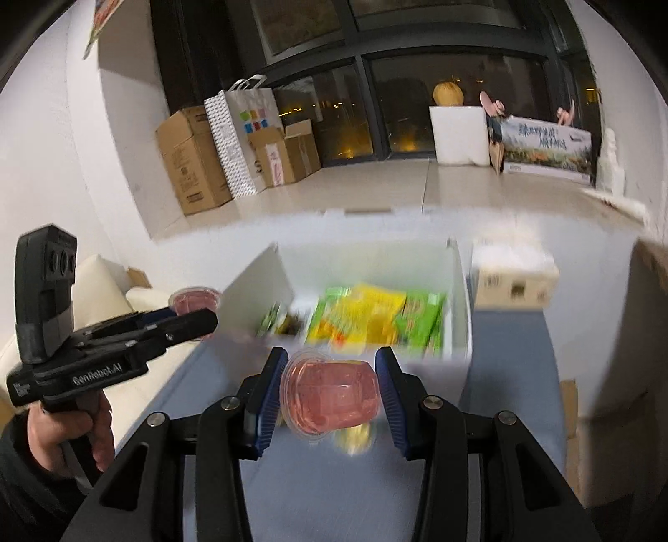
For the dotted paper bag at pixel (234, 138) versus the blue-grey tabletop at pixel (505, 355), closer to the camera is the blue-grey tabletop.
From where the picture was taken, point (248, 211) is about 25 inches away.
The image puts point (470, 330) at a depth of 7 inches.
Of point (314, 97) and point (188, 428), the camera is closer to point (188, 428).
